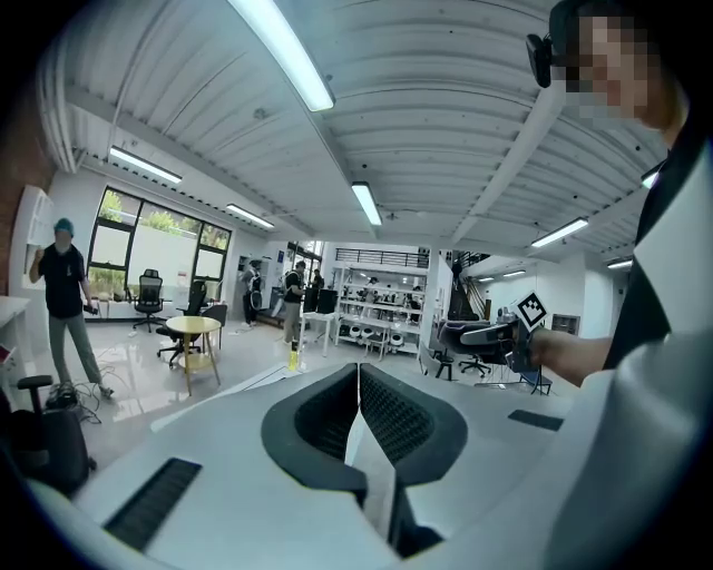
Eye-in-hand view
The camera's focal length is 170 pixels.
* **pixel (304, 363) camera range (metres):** 2.7
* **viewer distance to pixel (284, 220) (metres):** 3.9
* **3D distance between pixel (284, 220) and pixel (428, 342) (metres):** 4.7
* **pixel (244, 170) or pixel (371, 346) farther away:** pixel (371, 346)
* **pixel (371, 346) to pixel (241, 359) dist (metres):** 2.7
